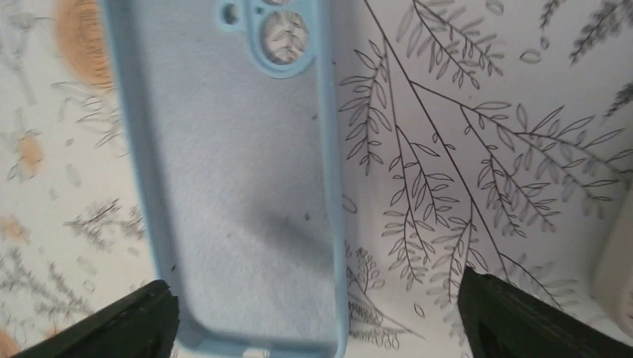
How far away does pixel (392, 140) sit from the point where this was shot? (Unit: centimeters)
That's 10.3 cm.
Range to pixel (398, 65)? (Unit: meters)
Somewhere near 0.097 m.
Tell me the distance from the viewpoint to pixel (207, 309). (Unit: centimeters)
About 14.1 cm from the camera.
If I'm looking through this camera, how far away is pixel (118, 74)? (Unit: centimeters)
Close to 12.1 cm.
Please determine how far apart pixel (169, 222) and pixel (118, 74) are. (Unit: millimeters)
Roughly 61 mm in a straight line.
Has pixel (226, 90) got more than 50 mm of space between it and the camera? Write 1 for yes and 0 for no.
1
